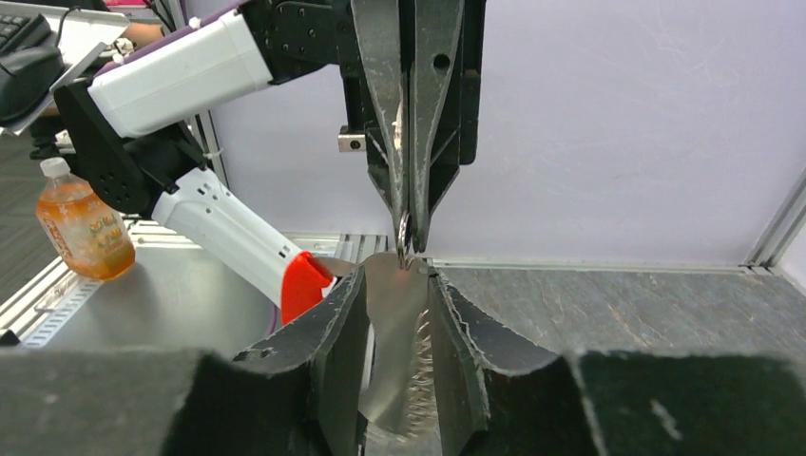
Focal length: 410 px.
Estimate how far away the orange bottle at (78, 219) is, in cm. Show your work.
Real size ≈ 20.3 cm
Edge pixels: (41, 163), (117, 276)
Apparent size = sqrt((117 - 41)^2 + (276 - 163)^2) = 136 px
Distance = focal length * real size / apparent size = 410 * 20.3 / 136 = 61.2 cm
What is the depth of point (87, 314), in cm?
62.1
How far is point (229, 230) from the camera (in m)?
0.414
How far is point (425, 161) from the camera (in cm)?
17.2
